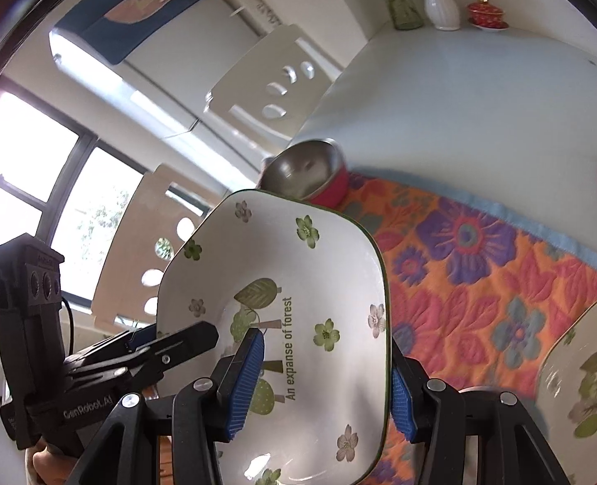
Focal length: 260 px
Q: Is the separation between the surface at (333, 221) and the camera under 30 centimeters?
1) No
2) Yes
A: 2)
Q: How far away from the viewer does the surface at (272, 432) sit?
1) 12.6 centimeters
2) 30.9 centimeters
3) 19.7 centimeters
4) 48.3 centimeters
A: 1)
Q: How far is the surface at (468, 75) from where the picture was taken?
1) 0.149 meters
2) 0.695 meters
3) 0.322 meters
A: 3)
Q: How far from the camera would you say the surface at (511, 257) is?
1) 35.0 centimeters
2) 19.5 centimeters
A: 2)
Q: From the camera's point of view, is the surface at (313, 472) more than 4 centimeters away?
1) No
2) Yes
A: 2)
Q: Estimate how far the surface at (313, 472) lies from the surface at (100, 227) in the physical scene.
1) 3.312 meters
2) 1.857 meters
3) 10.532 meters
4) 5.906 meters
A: 2)
